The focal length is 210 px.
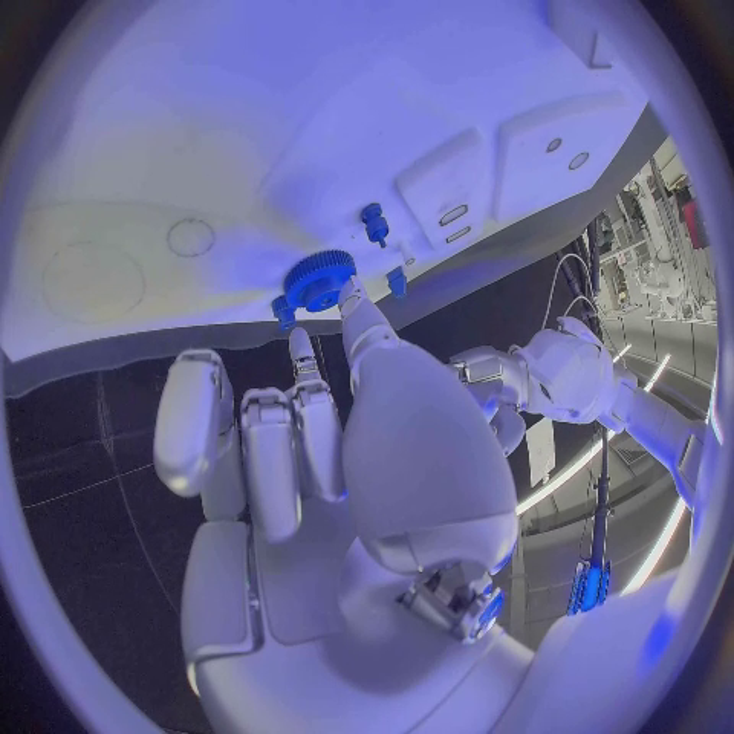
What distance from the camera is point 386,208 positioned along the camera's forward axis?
11.7cm

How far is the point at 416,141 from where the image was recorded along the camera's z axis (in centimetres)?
7.3

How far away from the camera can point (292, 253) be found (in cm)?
12.3

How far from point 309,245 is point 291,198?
0.133 ft

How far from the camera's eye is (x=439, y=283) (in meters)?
0.350

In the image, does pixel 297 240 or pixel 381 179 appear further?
pixel 297 240

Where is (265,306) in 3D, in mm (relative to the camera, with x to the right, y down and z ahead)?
(-86, -44, 173)

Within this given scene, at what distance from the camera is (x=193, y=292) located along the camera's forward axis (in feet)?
0.344

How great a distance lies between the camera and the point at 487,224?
0.541 feet

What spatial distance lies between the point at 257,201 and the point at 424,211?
0.337 feet

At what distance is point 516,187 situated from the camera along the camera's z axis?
0.348ft

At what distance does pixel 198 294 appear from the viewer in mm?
109

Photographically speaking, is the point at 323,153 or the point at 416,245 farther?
the point at 416,245

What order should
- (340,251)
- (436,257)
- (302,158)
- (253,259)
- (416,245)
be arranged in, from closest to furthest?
1. (302,158)
2. (253,259)
3. (340,251)
4. (416,245)
5. (436,257)

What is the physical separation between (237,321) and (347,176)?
14.9 centimetres

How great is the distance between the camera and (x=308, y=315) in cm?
24.7

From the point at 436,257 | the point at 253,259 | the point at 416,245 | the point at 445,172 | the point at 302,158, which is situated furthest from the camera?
the point at 436,257

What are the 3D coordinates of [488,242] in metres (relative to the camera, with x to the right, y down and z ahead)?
(0.171, -0.133, 0.224)

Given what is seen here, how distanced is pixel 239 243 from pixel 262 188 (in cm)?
3.4

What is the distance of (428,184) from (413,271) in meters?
0.148

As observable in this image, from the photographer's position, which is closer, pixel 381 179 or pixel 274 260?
pixel 381 179

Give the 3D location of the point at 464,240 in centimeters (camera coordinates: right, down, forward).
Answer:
(10.9, -10.6, 18.4)

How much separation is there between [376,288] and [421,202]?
0.469 ft
